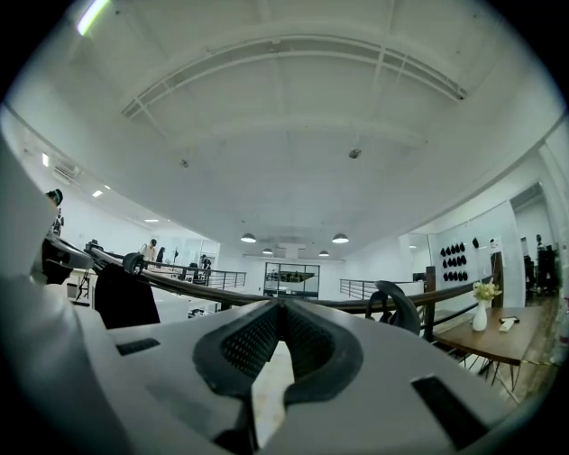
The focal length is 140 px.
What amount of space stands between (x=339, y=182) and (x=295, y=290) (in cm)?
584.8

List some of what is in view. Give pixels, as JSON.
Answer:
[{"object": "vase", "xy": [481, 318]}]

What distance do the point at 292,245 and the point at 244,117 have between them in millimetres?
5439

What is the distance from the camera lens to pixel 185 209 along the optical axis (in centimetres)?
325.1

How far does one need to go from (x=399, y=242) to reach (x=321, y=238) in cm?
344.3

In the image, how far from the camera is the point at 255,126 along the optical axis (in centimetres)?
213.1

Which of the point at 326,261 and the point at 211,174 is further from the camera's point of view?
the point at 326,261

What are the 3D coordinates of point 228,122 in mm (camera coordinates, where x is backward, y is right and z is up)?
(-2025, -1002, 1893)

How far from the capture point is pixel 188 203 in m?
3.29

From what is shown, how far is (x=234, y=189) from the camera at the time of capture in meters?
3.64

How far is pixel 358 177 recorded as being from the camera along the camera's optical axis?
2.95m

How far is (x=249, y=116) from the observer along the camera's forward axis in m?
1.96

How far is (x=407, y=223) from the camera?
2.64 meters

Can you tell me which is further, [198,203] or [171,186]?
[198,203]

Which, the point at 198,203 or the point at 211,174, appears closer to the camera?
the point at 211,174

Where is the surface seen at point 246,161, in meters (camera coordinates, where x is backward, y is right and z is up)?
(-2.840, -0.846, 1.479)

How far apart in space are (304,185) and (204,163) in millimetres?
2513

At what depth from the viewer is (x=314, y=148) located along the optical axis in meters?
2.48
